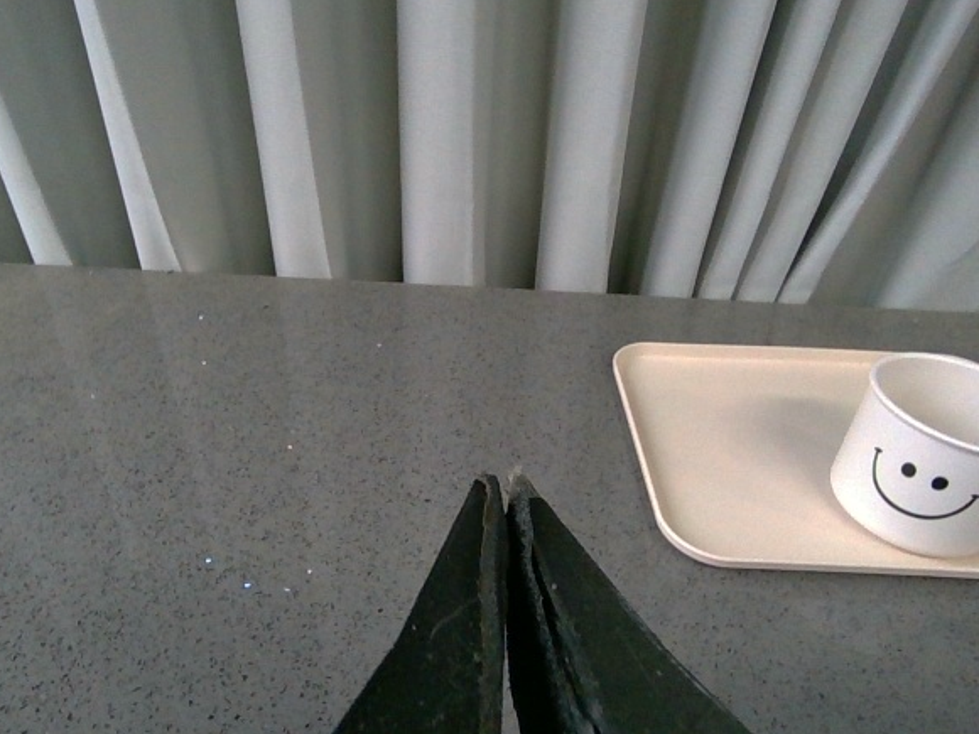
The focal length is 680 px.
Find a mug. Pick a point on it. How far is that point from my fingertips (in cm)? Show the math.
Where the fingertips would meet: pixel (495, 497), depth ≈ 10.2 cm
Mug: pixel (905, 468), depth ≈ 35.8 cm
Ahead = object depth − fingertip depth = 35.8 − 10.2 = 25.6 cm
Right of the fingertips ≈ 24.3 cm
Down from the fingertips ≈ 3.9 cm
Total distance = √(ahead² + right² + down²) = √(25.6² + 24.3² + 3.9²) = 35.5 cm
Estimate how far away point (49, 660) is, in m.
0.322
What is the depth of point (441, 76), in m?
0.532
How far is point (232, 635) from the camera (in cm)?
33.4
